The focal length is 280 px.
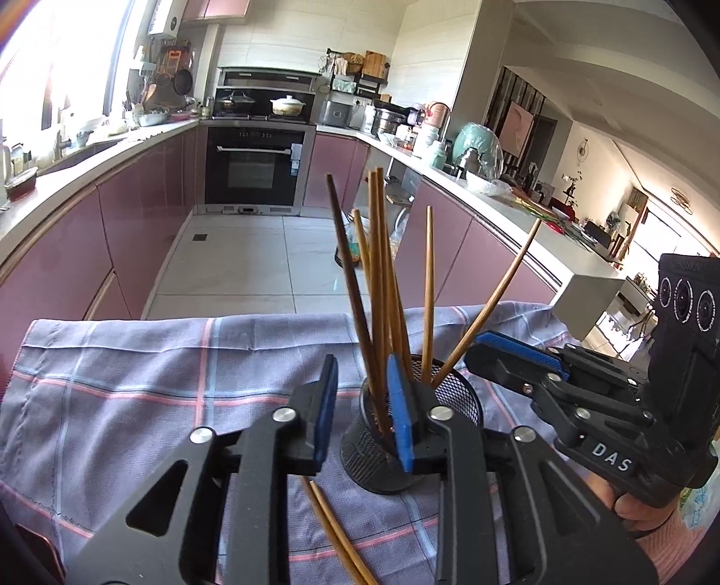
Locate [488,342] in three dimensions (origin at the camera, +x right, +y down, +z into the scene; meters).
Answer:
(0.064, 0.026, 0.131)

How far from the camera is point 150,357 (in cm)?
21.7

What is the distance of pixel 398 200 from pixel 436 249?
572mm

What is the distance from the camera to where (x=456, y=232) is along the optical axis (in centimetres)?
98.0

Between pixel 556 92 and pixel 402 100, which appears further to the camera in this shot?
pixel 556 92

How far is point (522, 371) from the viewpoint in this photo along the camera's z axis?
11.2 centimetres

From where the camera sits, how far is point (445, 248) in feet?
3.443

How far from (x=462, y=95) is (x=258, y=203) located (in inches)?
67.52

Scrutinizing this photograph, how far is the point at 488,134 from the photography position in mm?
1271

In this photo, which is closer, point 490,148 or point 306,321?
point 306,321

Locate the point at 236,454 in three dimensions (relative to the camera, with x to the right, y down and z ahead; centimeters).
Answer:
(-3.6, 4.7, 6.4)

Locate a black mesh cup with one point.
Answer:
(455,396)

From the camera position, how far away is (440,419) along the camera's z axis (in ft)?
0.264

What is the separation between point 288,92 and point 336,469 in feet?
8.274

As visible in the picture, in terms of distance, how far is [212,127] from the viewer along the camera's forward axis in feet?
5.051

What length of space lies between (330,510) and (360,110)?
2.640 metres

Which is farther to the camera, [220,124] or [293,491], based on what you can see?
[220,124]

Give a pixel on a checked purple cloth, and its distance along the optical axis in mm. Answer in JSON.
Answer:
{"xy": [135, 383], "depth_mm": 189}

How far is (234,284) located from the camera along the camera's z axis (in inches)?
55.91
